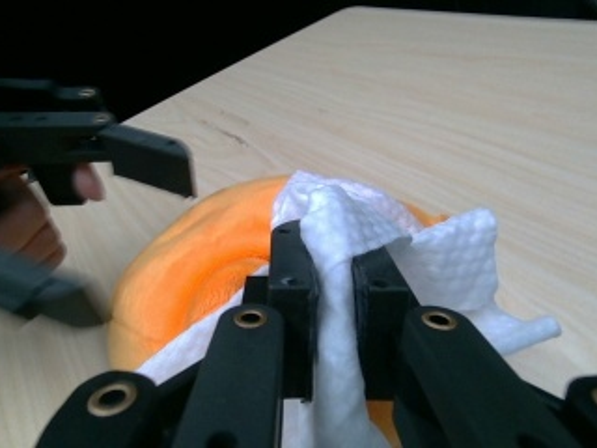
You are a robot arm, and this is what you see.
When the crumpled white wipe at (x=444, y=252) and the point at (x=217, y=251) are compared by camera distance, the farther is the point at (x=217, y=251).
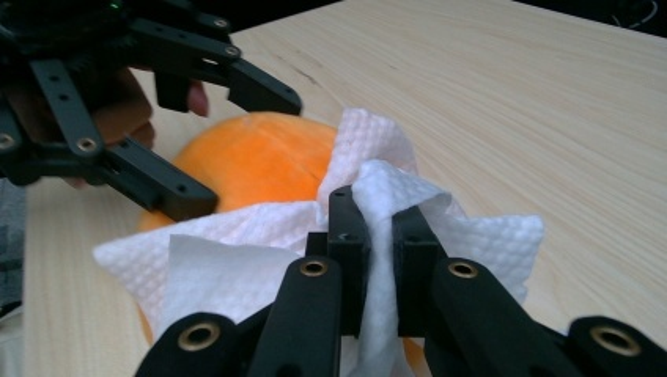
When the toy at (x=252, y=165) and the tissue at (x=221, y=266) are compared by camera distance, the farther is the toy.
